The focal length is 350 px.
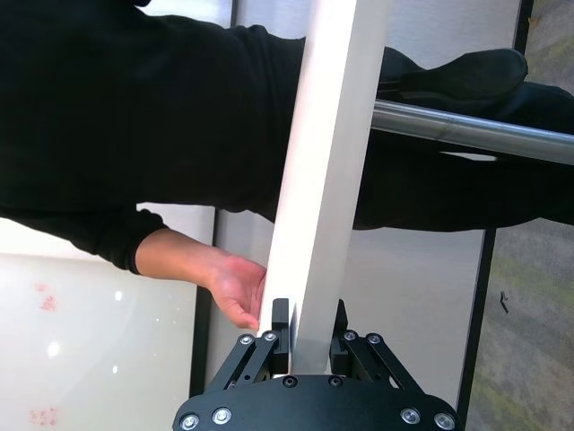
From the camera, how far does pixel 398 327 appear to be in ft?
4.258

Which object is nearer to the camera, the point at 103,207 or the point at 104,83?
the point at 104,83

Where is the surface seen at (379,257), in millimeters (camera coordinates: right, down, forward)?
(348, 136, 1263)

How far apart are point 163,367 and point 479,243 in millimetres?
1234

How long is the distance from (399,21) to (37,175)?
3.889 feet

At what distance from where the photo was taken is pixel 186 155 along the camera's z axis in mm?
574

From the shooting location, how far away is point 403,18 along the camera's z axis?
1190 mm

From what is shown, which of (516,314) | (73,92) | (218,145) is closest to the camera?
(73,92)

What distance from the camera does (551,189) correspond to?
0.686 m

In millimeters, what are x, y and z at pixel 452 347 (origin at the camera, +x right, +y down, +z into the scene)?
(643, 487, 1323)

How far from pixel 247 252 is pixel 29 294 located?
0.765 meters

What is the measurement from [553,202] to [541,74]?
673mm

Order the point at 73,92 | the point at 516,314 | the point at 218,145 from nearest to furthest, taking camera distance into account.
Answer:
the point at 73,92 < the point at 218,145 < the point at 516,314

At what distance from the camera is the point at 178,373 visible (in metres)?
1.257

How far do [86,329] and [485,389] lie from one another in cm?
143.0

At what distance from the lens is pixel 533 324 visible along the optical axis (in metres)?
1.056

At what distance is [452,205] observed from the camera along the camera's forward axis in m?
0.699

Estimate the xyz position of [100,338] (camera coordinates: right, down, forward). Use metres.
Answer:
(-0.643, 0.418, 1.227)

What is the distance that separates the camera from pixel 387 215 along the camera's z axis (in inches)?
28.31

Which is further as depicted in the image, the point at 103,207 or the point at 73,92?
the point at 103,207

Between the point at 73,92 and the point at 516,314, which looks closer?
the point at 73,92

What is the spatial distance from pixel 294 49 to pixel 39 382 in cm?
138.9

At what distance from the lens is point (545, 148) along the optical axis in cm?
33.5
